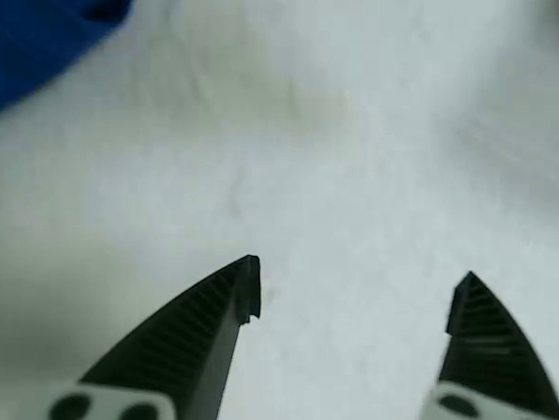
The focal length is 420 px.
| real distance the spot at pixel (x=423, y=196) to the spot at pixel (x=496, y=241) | 40 millimeters. |
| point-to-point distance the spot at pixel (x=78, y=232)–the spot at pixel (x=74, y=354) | 58 millimeters. |
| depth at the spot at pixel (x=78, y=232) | 182 millimeters. |
